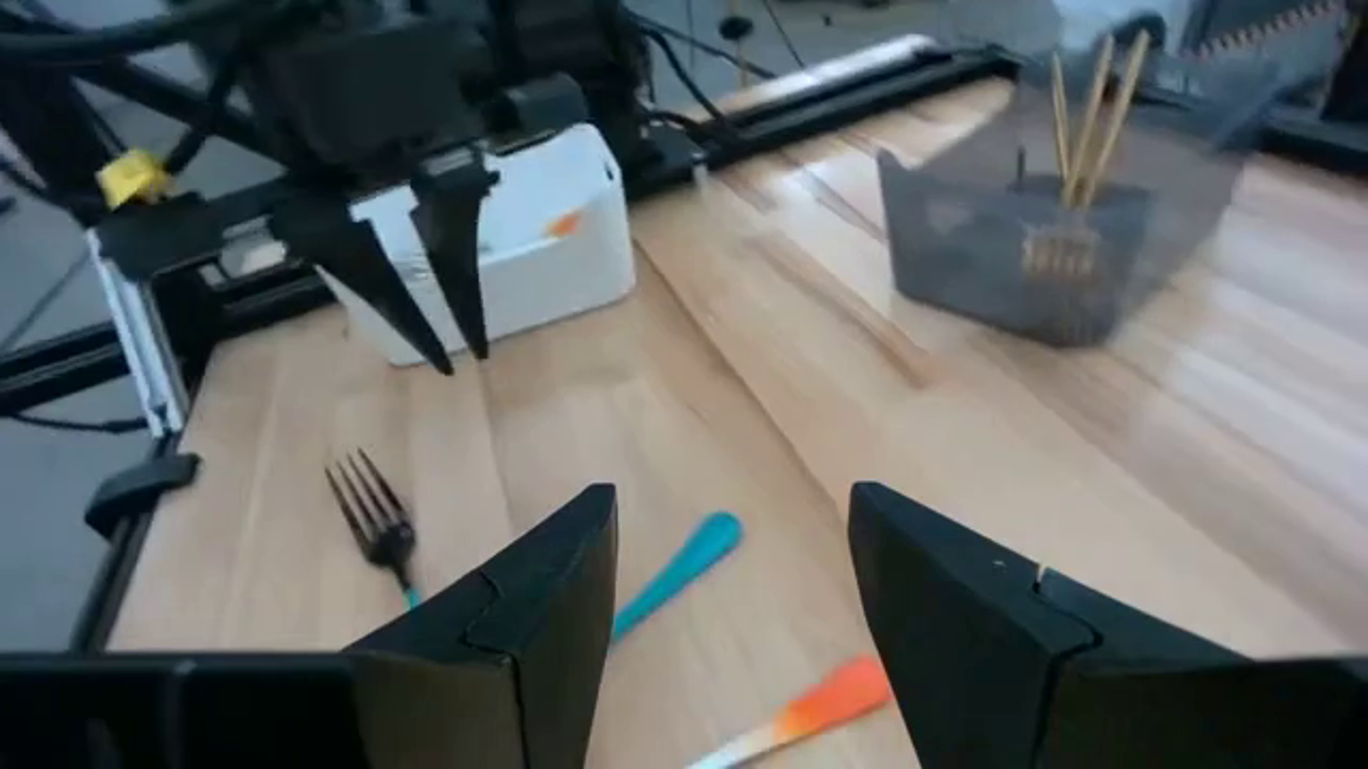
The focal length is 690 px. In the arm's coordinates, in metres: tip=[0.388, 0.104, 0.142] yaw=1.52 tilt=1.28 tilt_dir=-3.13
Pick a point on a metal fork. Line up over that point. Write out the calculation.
Metal fork: at (372, 509)
Going straight down, the gripper lands: below the picture
Gap right in the picture ≈ -0.202 m
Gap up in the picture ≈ 0.166 m
Picture right, in the arm's axes = (cos(yaw), sin(yaw)) = (cos(1.52), sin(1.52)) = (0.051, 0.999)
Picture up, in the arm's axes = (-sin(yaw), cos(yaw)) = (-0.999, 0.051)
Move = gap right × picture right + gap up × picture up = -0.202 × (0.051, 0.999) + 0.166 × (-0.999, 0.051) = (-0.176, -0.193) m
Target = tip + move = (0.388, 0.104) + (-0.176, -0.193) = (0.212, -0.089) m
Distance to move = √((-0.176)² + (-0.193)²) = 0.261 m
Lined up before the move (within 0.02 m)? 0.261 ≥ 0.02, so no
